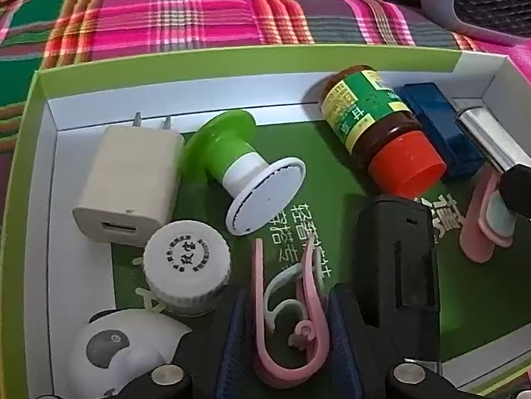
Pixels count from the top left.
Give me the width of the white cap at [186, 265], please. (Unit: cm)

2.7

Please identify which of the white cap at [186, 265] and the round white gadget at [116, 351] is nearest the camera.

round white gadget

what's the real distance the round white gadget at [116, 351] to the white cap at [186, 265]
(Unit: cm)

3.3

